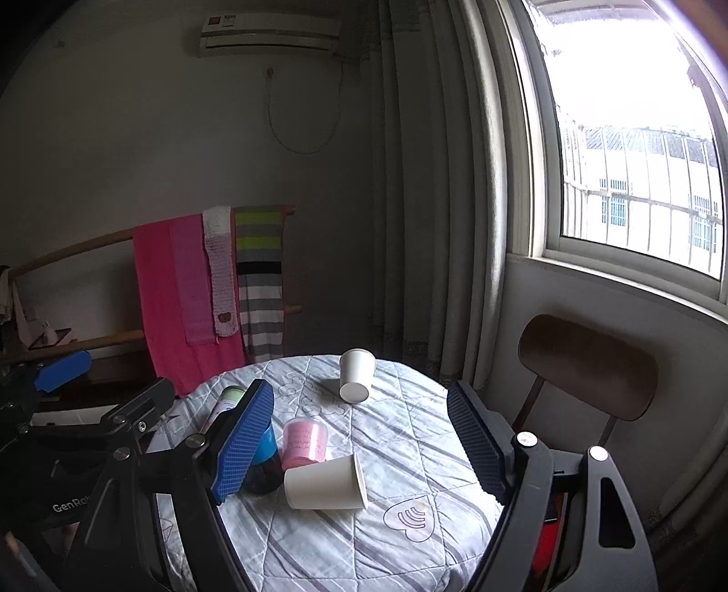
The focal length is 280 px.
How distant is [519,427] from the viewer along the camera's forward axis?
0.78 metres

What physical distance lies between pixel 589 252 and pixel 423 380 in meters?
0.71

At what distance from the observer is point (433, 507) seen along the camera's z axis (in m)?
0.28

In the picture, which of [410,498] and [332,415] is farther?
[332,415]

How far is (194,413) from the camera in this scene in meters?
0.45

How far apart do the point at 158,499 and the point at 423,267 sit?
3.864 ft

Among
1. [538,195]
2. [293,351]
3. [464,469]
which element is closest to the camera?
[464,469]

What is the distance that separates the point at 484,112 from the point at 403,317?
1.00m

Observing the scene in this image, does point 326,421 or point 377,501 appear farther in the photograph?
point 326,421

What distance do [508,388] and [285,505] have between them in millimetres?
865

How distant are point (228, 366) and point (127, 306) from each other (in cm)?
75.5

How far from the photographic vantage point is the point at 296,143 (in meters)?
1.39

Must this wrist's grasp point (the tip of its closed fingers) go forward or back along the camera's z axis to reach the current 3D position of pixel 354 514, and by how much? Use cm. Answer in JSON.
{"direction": "forward", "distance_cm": 14.9}

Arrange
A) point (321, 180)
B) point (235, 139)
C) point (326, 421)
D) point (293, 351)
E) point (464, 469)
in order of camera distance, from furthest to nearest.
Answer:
point (293, 351) → point (321, 180) → point (235, 139) → point (326, 421) → point (464, 469)

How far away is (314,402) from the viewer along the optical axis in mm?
508

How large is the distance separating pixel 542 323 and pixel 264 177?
148.8 cm

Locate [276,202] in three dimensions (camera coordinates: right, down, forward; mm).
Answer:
(-464, -617, 1452)

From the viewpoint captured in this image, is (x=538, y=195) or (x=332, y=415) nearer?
(x=332, y=415)

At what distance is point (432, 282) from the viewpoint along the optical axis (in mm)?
1073

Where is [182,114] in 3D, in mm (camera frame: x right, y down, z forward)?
(-1001, -1125, 1057)

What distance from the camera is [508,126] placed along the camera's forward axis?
0.69 meters

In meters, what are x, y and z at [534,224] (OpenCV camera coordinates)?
(0.580, -0.288, 0.762)

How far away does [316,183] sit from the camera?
1511mm

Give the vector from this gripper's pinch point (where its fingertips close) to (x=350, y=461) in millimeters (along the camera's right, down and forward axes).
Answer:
(-10, 133, 159)

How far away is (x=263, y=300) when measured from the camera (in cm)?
123.5

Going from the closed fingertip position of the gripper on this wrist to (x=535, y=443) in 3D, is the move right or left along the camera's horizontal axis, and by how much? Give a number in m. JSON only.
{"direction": "right", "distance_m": 0.055}

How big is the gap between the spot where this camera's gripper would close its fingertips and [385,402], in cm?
40.2
